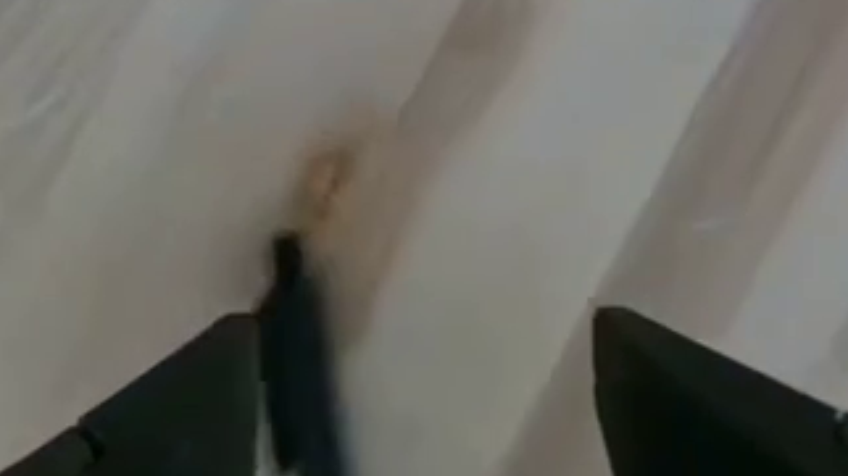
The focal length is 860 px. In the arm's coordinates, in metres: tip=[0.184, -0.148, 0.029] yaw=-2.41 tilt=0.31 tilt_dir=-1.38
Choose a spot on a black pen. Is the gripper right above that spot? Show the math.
Black pen: pixel (312, 445)
Where the gripper would land: (356, 273)
Offset right in the image ~ -0.008 m
Offset up in the image ~ -0.032 m
Image right, in the arm's axes = (cos(yaw), sin(yaw)) = (cos(-2.41), sin(-2.41)) = (-0.744, -0.668)
Image up, in the arm's axes = (-sin(yaw), cos(yaw)) = (0.668, -0.744)
Move = offset right * image right + offset up * image up = -0.008 * (-0.744, -0.668) + (-0.032) * (0.668, -0.744) = (-0.015, 0.029) m
Goal = tip + move = (0.184, -0.148) + (-0.015, 0.029) = (0.169, -0.119) m
Distance to move = sqrt((-0.015)**2 + 0.029**2) = 0.033 m
Lined up (within 0.02 m)? 0.033 >= 0.02, so no
